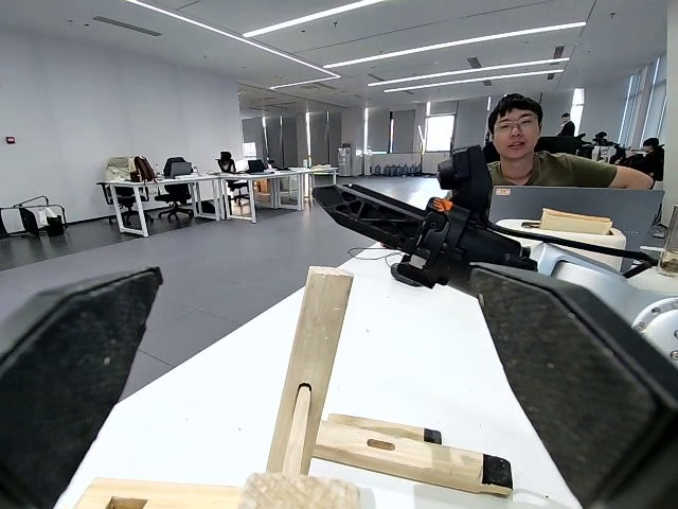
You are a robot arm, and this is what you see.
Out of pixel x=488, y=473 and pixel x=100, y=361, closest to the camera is pixel x=100, y=361.
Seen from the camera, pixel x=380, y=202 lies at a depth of 22.4 cm.
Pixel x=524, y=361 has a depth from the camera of 7.2 cm.
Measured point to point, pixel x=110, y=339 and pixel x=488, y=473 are 37.2 cm apart.
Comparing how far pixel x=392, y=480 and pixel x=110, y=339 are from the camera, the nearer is pixel x=110, y=339.
